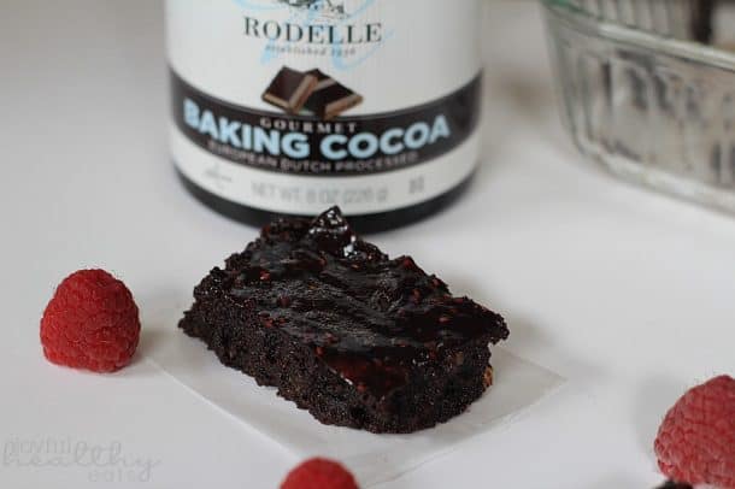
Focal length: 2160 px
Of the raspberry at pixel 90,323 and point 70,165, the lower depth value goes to the raspberry at pixel 90,323.
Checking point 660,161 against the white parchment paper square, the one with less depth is the white parchment paper square.
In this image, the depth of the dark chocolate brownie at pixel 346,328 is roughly 46.2 centimeters.
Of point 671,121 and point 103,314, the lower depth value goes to point 103,314.
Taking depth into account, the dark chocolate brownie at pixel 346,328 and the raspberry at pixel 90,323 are 5.6 centimeters apart.
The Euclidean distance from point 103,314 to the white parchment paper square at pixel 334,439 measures 5.8 centimeters.
